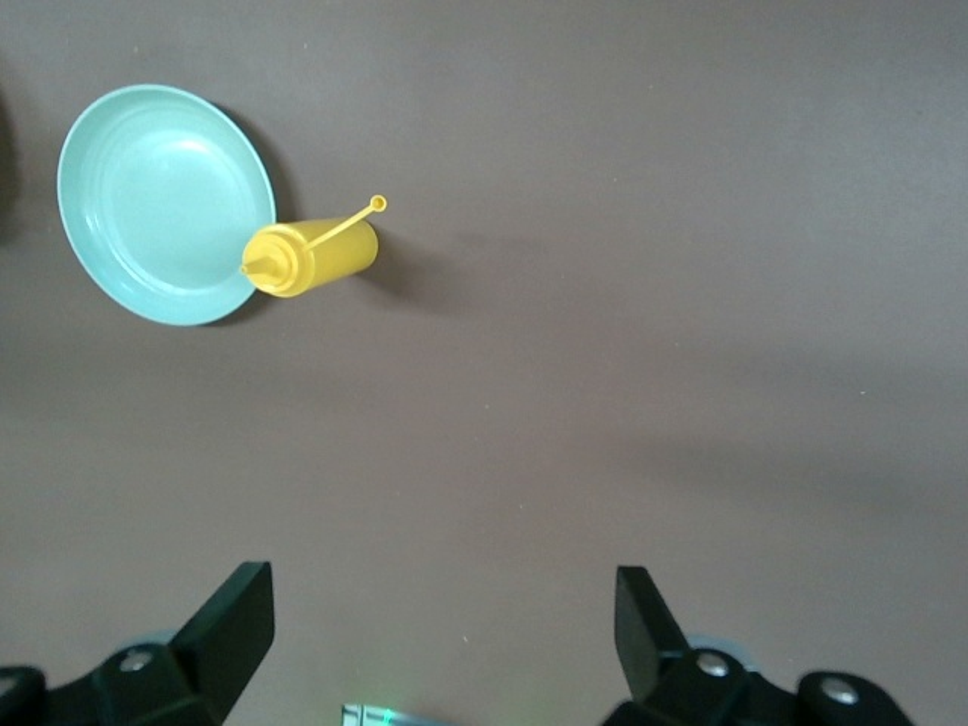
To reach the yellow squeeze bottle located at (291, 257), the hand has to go left.
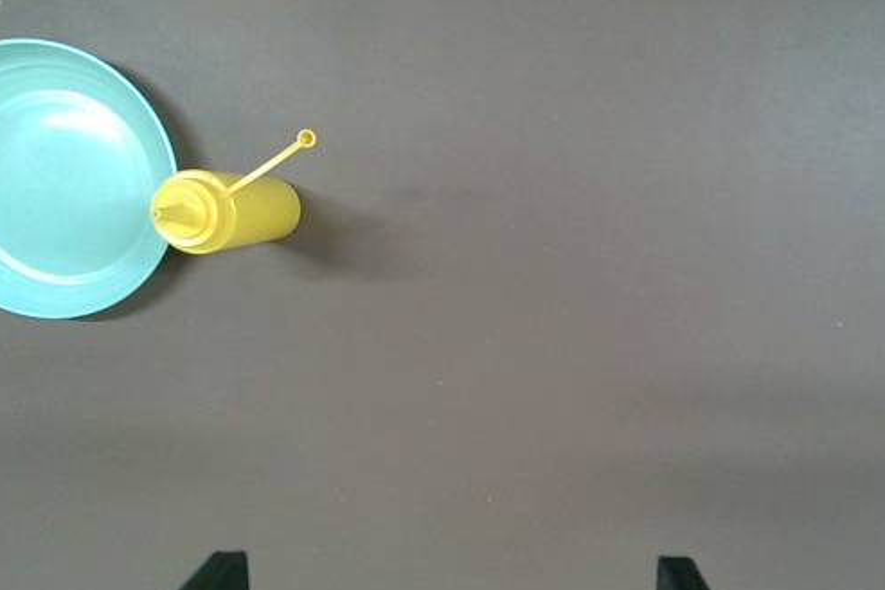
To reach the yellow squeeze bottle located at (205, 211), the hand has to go left.
